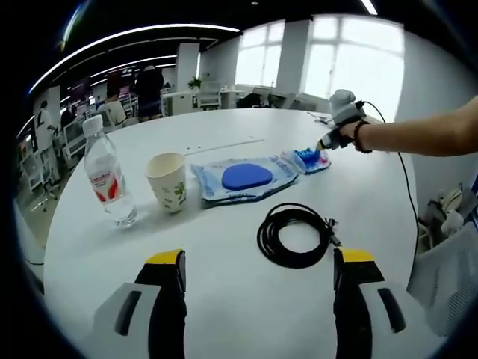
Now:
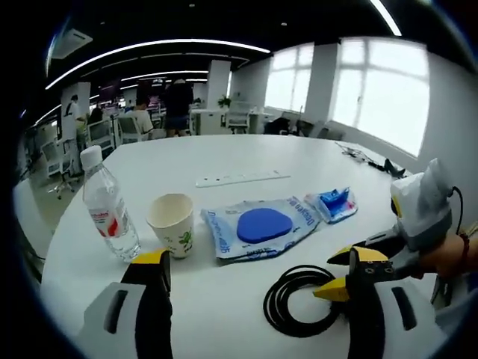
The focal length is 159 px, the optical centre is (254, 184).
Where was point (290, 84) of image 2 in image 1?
[261, 61]
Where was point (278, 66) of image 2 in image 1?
[248, 44]
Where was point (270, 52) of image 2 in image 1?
[240, 31]
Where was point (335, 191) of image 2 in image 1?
[309, 149]
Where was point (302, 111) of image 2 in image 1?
[274, 85]
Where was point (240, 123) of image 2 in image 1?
[212, 102]
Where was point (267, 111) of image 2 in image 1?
[237, 89]
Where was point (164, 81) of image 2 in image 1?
[133, 70]
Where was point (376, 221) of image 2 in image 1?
[349, 173]
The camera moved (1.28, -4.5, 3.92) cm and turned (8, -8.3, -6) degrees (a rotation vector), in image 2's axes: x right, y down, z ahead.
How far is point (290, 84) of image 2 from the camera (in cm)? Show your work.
Match in image 1: (261, 61)
Lens distortion: too large to triangulate
Depth by eye ≈ 319.7 cm
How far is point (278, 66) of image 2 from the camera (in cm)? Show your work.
Match in image 1: (248, 44)
Lens distortion: too large to triangulate
Depth by eye ≈ 340.5 cm
